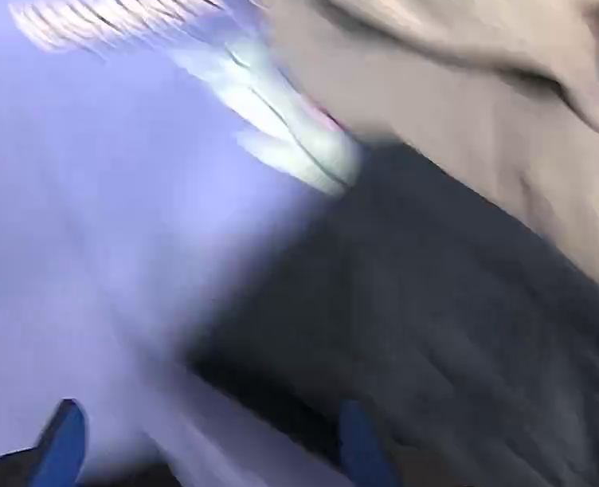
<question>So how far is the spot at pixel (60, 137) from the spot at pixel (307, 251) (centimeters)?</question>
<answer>16.8 centimeters</answer>
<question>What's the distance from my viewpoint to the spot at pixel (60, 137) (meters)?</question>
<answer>0.273 meters</answer>
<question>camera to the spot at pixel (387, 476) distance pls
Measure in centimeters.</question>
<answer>8.6 centimeters</answer>
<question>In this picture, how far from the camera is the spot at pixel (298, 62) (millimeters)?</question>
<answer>360 millimeters</answer>
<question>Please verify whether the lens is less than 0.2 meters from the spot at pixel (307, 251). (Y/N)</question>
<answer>N</answer>
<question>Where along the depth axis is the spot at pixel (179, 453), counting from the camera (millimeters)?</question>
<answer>190 millimeters</answer>
